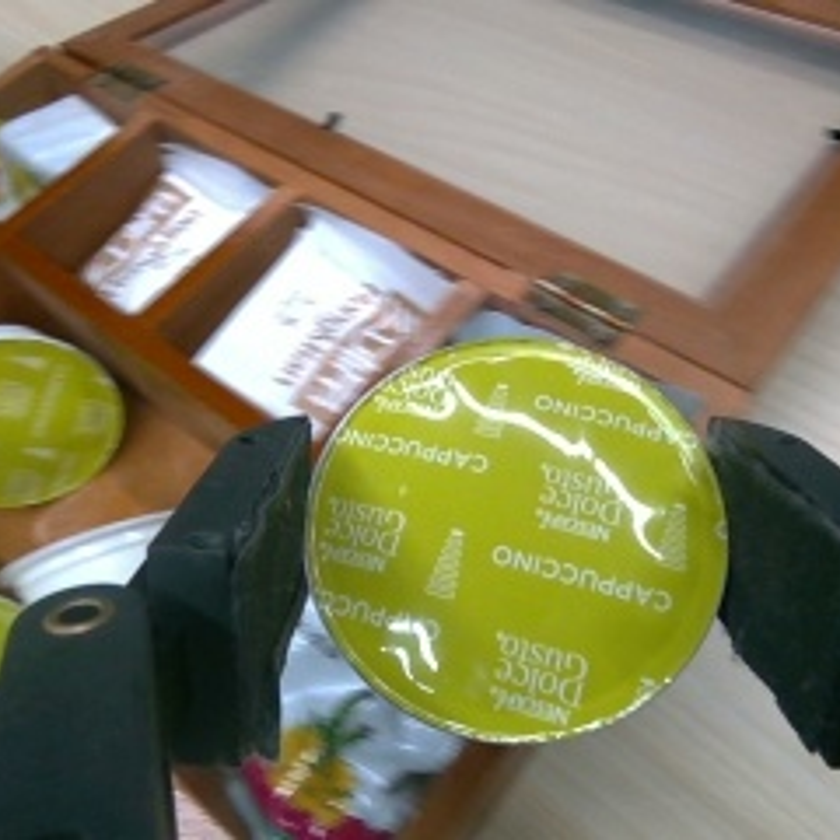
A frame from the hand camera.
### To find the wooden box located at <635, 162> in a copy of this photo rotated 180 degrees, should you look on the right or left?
left

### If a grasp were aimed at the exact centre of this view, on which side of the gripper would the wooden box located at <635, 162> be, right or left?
right

